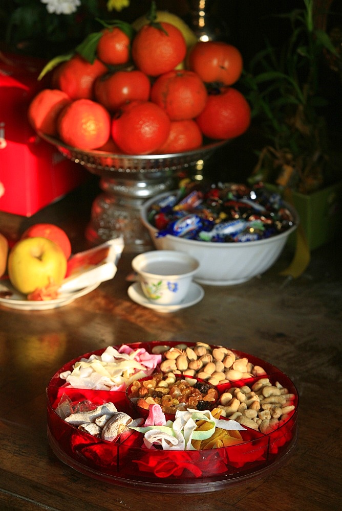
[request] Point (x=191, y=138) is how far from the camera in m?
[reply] 1.44
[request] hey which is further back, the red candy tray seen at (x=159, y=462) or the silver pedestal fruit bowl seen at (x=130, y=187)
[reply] silver pedestal fruit bowl
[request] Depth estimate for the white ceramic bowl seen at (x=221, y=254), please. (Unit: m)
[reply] 1.37
